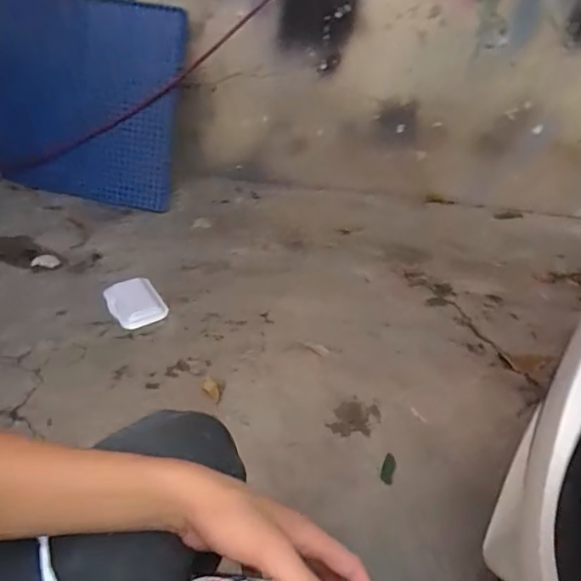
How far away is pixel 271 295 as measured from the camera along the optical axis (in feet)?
4.154

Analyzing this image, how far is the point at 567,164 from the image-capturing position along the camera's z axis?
5.051 ft

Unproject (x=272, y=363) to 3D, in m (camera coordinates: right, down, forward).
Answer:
(-0.040, 0.162, 1.124)

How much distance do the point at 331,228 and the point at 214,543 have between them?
124.9 cm

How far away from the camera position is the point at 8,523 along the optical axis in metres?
0.330

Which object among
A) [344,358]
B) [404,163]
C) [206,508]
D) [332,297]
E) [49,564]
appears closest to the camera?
[206,508]

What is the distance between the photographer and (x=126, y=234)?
137.0 cm

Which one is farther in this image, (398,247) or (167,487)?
(398,247)

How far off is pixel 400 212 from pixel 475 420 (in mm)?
741

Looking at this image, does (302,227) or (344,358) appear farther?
(302,227)

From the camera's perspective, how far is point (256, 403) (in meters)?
1.038

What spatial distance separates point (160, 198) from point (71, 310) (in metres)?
0.526

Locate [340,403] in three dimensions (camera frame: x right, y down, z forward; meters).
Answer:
(0.101, 0.232, 1.039)

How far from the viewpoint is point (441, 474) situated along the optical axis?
3.064 ft

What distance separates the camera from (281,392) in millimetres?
1068

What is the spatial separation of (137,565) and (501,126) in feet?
5.051

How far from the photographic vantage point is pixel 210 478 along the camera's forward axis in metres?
0.337

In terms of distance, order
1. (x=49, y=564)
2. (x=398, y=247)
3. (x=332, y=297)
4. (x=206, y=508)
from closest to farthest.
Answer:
(x=206, y=508) < (x=49, y=564) < (x=332, y=297) < (x=398, y=247)

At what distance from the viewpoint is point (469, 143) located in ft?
5.168

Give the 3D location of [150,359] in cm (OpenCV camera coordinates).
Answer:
(-30.0, 14.9, 109.4)

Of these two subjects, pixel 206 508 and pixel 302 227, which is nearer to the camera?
pixel 206 508

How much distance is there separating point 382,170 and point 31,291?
41.89 inches

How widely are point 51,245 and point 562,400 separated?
122.4 cm
